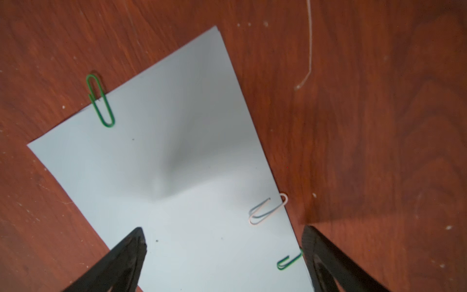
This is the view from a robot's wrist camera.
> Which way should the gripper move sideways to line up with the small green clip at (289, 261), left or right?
Right.
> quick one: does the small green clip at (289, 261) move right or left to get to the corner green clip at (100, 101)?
Left.
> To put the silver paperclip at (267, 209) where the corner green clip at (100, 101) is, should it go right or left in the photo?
Left.
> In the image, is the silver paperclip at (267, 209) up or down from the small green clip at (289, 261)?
Up.
